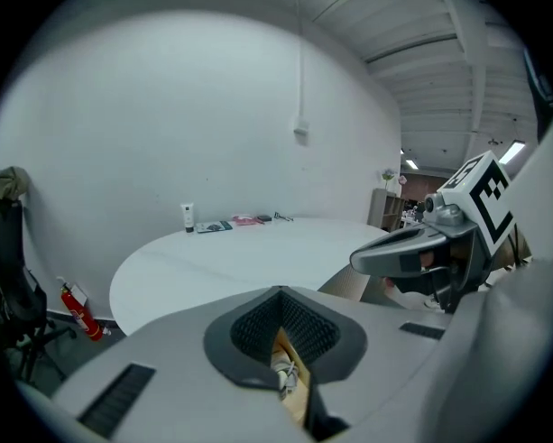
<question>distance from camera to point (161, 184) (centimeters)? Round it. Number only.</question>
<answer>50</answer>
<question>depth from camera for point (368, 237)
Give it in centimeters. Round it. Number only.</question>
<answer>58</answer>
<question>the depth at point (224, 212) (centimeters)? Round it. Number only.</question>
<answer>67</answer>
